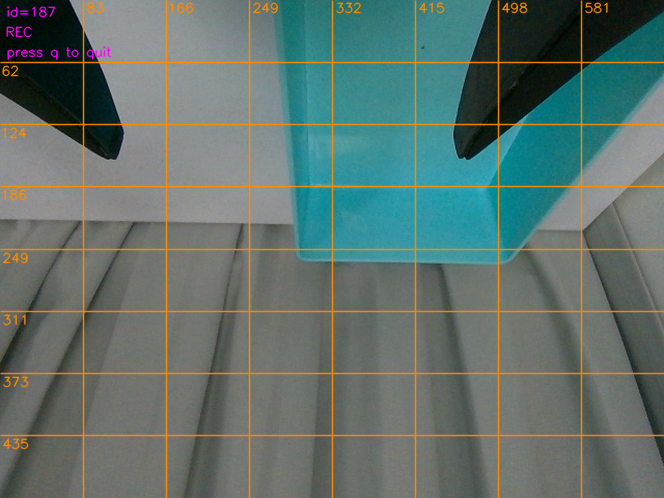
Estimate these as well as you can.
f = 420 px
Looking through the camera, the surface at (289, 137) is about 30 cm away.
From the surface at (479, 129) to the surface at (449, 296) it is 45 cm.
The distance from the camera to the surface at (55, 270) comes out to 54 cm.
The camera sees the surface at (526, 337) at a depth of 50 cm.
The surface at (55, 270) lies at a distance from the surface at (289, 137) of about 42 cm.
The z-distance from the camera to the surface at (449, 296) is 51 cm.
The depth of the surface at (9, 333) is 47 cm.
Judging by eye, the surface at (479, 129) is 9 cm from the camera.
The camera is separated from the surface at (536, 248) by 57 cm.
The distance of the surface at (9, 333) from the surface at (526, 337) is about 61 cm.
